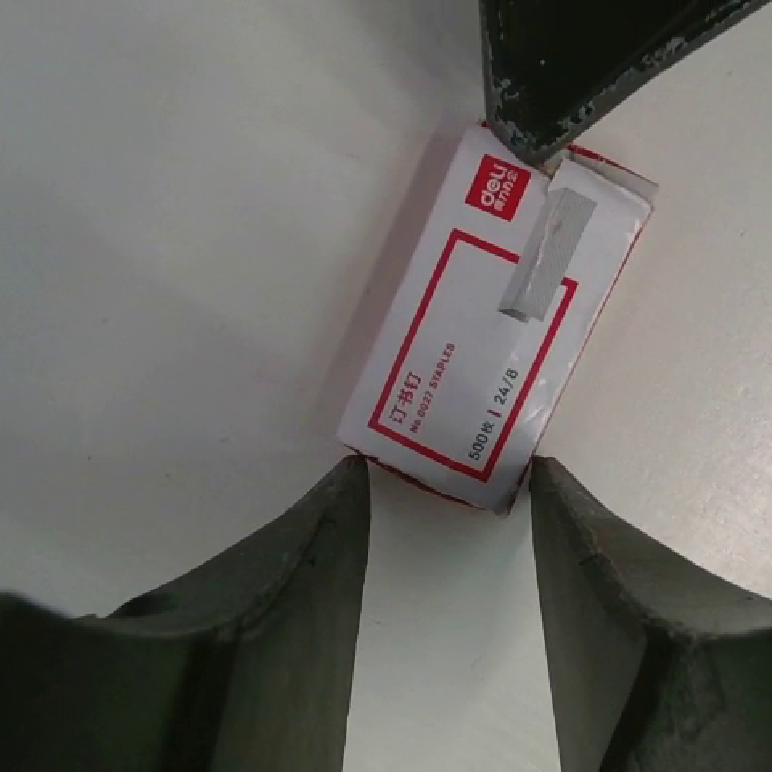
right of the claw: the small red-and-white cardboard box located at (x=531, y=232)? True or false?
true
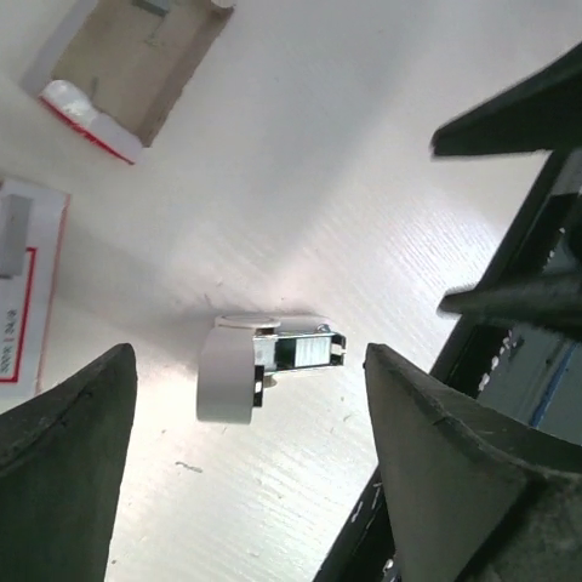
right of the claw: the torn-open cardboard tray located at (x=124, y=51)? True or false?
false
